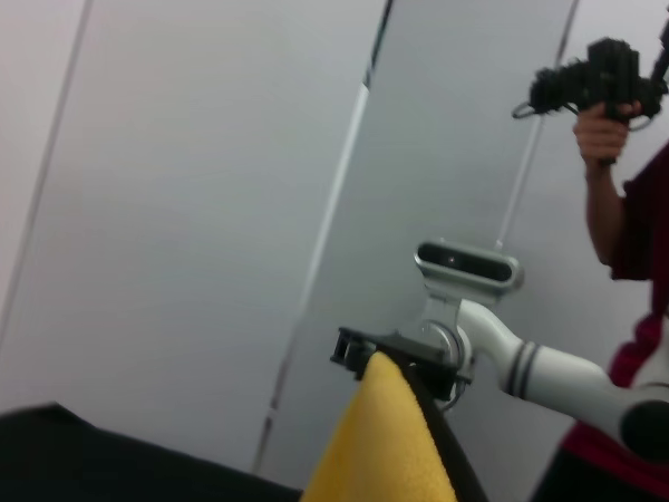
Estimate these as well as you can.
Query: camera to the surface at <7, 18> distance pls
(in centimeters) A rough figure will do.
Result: About 73 centimeters.
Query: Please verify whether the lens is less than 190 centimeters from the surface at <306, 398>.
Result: yes
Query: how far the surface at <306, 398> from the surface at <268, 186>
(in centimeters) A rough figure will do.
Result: About 34 centimeters, straight-line.
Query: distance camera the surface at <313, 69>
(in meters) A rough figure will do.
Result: About 0.91 meters from the camera.
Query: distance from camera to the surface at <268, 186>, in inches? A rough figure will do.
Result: The surface at <268, 186> sits about 36 inches away.
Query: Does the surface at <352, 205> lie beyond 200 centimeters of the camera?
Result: no
